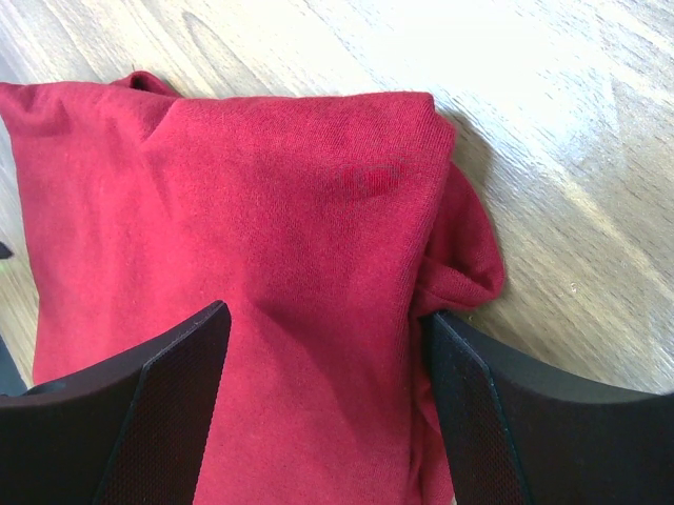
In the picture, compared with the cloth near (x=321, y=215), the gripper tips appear lower.
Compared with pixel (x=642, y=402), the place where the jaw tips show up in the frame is higher.
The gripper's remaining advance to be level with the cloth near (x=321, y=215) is 2.0 centimeters.
